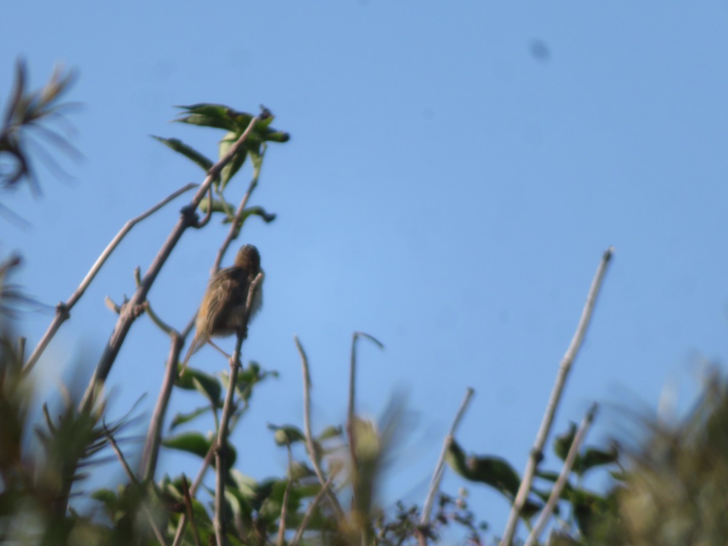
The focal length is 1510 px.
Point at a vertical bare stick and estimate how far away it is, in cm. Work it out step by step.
Position in the image: (155, 270)
Opposite edges: (80, 404), (255, 116)
Size in the image = √((255 - 80)² + (404 - 116)²) = 337 px
Physical size ≈ 27.2 cm
Distance = focal length × physical size / size in the image = 1510 × 27.2 / 337 = 121.9 cm
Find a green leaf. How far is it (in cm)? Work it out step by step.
Position in the image: (484, 469)
Opposite edges: (447, 452), (519, 485)
Size in the image = √((519 - 447)² + (485 - 452)²) = 79 px
Physical size ≈ 6.5 cm
Distance = focal length × physical size / size in the image = 1510 × 6.5 / 79 = 124.2 cm
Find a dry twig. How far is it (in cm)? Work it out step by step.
Position in the image: (90, 276)
Opposite edges: (22, 371), (188, 183)
Size in the image = √((188 - 22)² + (371 - 183)²) = 251 px
Physical size ≈ 19.8 cm
Distance = focal length × physical size / size in the image = 1510 × 19.8 / 251 = 119.1 cm
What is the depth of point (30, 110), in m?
1.211
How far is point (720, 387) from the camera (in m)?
0.888
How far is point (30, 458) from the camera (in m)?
0.888
